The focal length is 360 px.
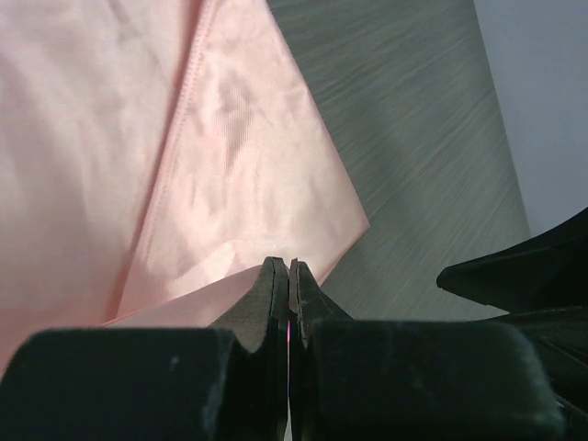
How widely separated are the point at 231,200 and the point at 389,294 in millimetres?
186

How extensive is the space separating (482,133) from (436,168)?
142 millimetres

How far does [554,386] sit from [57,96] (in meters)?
0.289

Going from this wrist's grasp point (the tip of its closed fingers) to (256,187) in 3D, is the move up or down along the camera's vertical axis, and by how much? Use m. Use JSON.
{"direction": "up", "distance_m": 0.042}

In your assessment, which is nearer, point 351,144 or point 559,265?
point 559,265

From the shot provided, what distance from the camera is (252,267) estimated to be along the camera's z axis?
0.719 feet

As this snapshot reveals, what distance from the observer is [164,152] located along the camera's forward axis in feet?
0.670

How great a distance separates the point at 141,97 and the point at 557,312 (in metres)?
0.241

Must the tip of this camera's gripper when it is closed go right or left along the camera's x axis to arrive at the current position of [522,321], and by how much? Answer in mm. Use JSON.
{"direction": "right", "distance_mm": 116}

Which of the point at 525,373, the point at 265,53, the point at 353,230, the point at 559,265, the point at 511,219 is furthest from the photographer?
the point at 511,219

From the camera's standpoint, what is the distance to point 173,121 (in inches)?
8.19

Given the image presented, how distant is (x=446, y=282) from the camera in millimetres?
228

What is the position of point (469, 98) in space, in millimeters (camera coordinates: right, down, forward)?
(226, -161, 464)

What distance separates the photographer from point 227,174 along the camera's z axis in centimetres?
23.0

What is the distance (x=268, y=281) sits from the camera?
0.112 metres

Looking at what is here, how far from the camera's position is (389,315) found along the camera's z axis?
338 millimetres

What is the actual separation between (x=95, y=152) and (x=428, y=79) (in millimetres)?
355

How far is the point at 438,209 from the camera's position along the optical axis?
0.403 metres

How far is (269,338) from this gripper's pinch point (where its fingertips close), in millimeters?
80

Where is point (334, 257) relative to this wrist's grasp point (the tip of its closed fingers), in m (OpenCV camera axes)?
(0.036, 0.010, 0.143)

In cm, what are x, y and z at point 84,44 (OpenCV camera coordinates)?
(-10.6, -9.0, 18.0)

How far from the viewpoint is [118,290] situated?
0.187 metres

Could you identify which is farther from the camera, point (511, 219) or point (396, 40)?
point (511, 219)

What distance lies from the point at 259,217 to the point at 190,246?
2.09 inches

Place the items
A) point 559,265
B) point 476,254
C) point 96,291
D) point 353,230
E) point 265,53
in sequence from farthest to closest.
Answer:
point 476,254 > point 353,230 > point 265,53 > point 559,265 > point 96,291

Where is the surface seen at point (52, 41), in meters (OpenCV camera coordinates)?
(-0.116, -0.087, 0.171)
